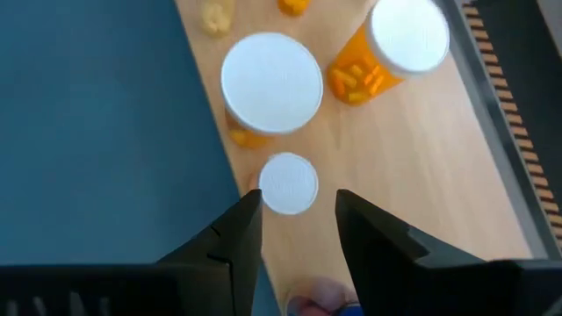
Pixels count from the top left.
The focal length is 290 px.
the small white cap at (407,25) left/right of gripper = right
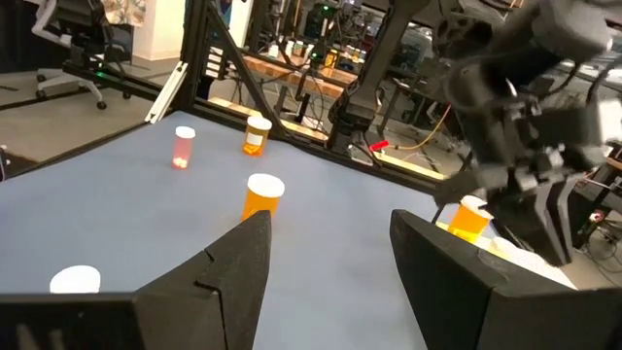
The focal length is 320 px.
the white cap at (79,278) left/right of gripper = left
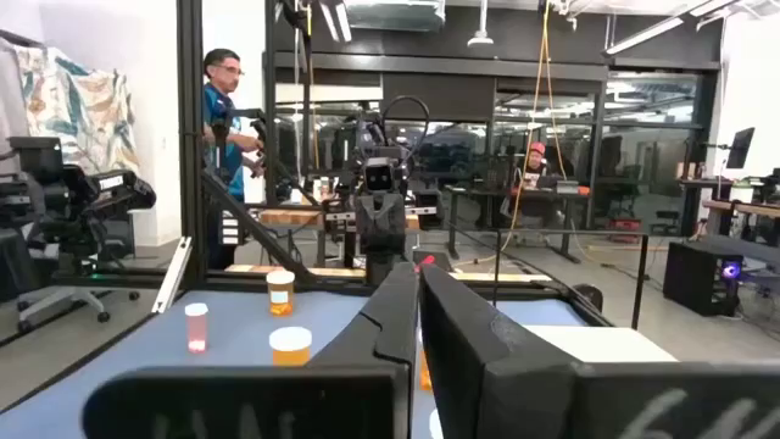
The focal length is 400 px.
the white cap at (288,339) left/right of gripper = left
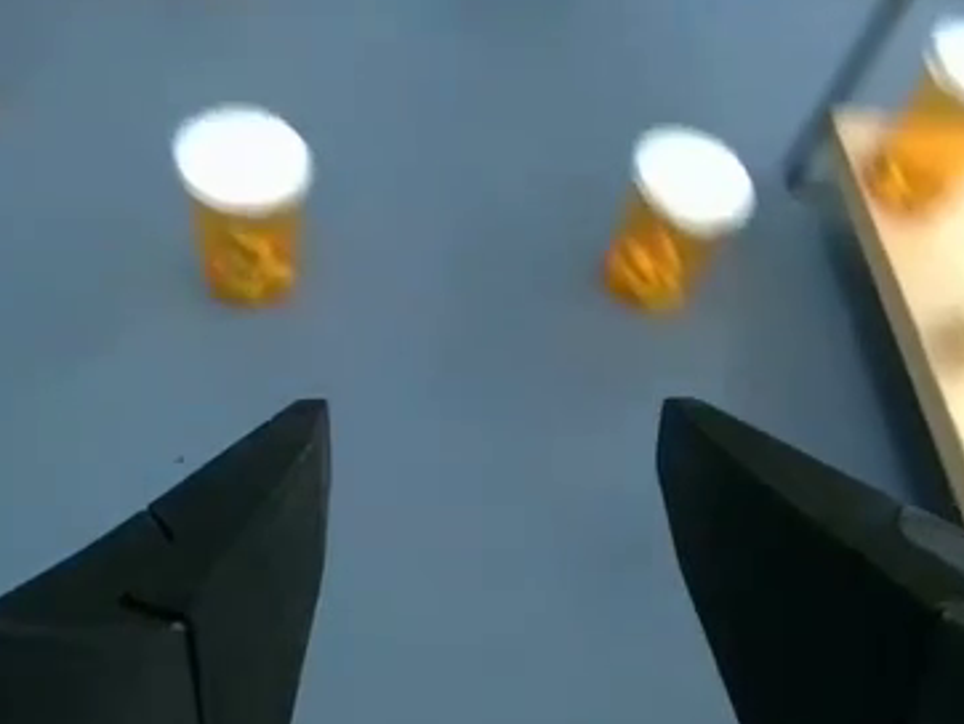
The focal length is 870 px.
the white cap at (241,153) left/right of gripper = left
